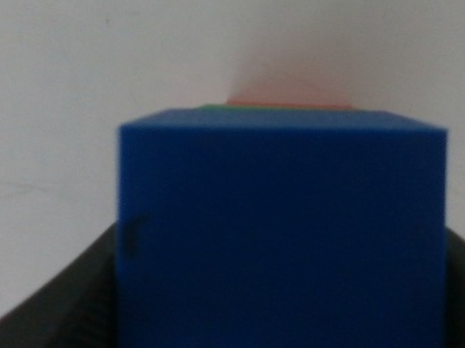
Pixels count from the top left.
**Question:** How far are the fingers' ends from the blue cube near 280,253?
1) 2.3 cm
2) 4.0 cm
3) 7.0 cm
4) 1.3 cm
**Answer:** 1) 2.3 cm

